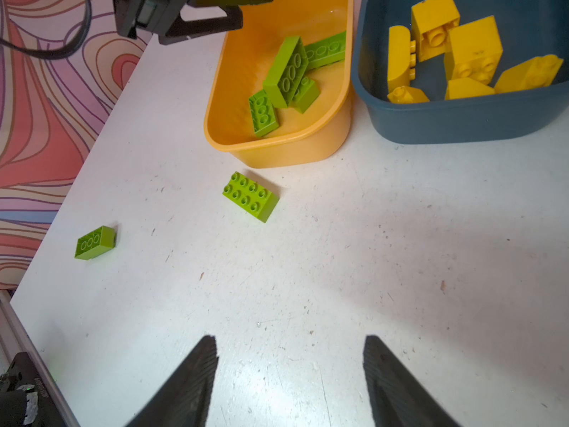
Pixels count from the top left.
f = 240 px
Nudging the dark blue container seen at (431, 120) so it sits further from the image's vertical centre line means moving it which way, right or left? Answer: right
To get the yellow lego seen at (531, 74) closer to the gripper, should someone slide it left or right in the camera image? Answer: left
